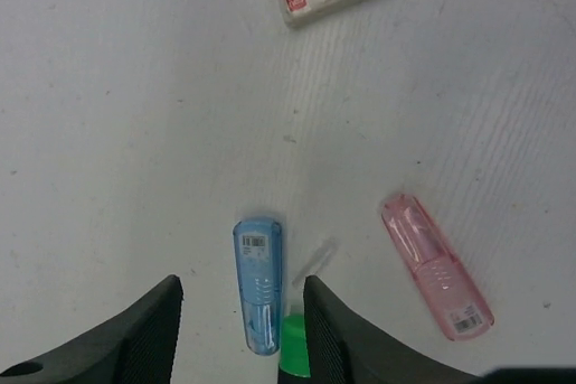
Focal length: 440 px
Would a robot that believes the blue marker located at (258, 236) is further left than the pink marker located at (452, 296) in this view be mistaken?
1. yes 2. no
2

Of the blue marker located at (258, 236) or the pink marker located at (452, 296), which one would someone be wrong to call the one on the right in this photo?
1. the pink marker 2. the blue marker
2

